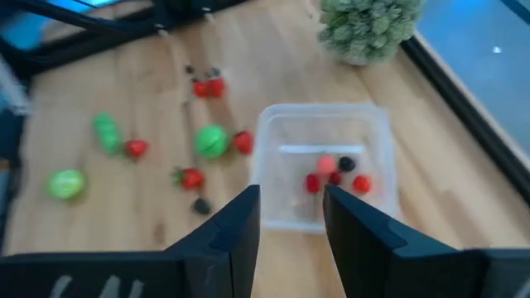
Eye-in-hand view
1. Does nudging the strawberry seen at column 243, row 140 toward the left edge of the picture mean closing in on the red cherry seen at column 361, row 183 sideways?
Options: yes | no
no
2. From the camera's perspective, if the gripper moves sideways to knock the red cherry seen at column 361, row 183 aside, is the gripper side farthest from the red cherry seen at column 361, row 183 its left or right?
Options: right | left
left
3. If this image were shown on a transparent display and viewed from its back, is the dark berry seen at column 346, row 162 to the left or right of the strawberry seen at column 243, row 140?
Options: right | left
left
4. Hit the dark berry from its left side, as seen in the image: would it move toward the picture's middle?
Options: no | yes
no
